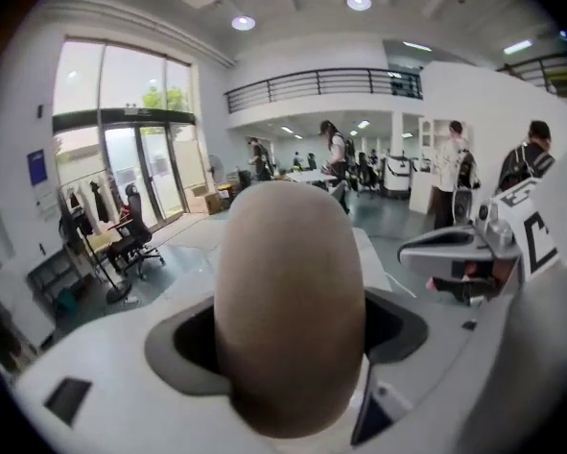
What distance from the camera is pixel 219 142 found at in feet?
12.62

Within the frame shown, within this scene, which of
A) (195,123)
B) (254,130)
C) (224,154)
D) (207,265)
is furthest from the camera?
(254,130)

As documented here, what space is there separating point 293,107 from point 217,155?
8.754 feet

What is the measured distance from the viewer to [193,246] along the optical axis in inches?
79.73

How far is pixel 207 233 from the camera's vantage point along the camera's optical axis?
236.6cm

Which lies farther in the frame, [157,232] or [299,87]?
[299,87]

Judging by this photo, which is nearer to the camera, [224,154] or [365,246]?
[365,246]

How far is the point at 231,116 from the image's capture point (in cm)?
398.8

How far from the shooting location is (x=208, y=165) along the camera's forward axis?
3516mm

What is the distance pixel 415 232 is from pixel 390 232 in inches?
16.57

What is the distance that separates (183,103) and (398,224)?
5646 millimetres

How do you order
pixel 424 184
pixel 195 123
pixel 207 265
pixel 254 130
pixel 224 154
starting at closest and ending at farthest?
1. pixel 207 265
2. pixel 424 184
3. pixel 195 123
4. pixel 224 154
5. pixel 254 130

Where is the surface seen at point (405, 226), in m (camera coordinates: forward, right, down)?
(1.909, 1.955, 0.001)

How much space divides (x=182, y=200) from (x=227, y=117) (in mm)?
3190

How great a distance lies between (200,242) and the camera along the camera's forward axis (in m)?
2.12

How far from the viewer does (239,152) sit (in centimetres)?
482.3

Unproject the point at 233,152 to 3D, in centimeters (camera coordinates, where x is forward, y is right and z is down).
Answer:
(452.5, -173.7, -256.0)

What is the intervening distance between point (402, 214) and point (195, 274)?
3.20 metres

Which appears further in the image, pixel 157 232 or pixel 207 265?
pixel 157 232

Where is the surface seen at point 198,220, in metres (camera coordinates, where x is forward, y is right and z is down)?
(2.983, -1.894, -0.137)

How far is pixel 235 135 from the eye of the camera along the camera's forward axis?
4.53 m

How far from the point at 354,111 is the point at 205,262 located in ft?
16.26

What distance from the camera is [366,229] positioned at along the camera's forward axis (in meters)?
1.97
